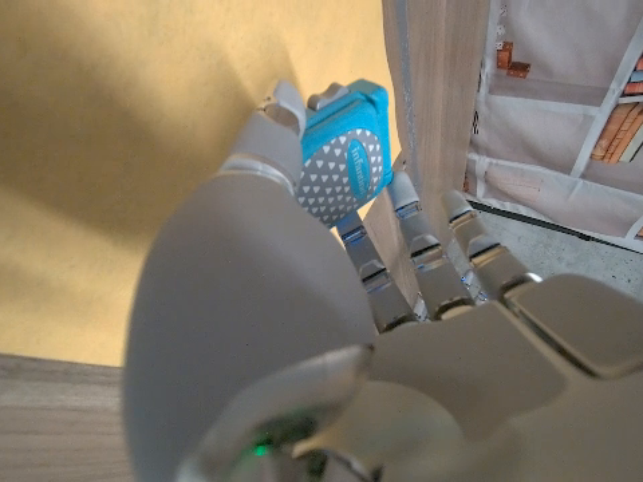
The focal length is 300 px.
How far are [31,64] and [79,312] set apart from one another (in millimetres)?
97

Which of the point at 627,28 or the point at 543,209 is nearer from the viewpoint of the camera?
the point at 627,28

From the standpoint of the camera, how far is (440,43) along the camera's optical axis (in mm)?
363

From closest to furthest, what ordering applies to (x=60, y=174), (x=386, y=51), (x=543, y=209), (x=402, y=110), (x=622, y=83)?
(x=60, y=174), (x=386, y=51), (x=402, y=110), (x=622, y=83), (x=543, y=209)

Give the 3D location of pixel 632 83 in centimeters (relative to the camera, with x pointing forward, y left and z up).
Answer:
(42.6, -47.4, 22.0)

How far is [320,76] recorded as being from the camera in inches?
8.68

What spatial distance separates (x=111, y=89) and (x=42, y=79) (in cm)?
2.1

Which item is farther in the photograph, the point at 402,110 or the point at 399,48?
the point at 402,110

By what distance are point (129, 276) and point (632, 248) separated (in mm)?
1007

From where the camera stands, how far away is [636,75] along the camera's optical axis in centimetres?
41.6

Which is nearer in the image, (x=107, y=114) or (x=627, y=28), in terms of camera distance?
(x=107, y=114)

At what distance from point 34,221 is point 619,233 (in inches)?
39.14

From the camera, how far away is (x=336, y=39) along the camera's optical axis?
22.0 cm

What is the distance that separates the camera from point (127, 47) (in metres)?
0.13

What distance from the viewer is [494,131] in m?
0.64

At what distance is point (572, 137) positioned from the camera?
549mm

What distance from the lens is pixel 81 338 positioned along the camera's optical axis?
0.15 meters

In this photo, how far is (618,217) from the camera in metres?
0.64

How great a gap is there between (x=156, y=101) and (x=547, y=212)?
2.954 feet

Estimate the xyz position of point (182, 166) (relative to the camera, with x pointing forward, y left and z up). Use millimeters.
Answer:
(164, 72, 36)

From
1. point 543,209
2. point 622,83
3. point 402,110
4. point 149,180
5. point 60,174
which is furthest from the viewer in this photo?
point 543,209

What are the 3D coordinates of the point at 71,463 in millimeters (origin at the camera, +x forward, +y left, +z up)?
(176, 140, -116)

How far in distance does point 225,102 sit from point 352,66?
0.12 metres
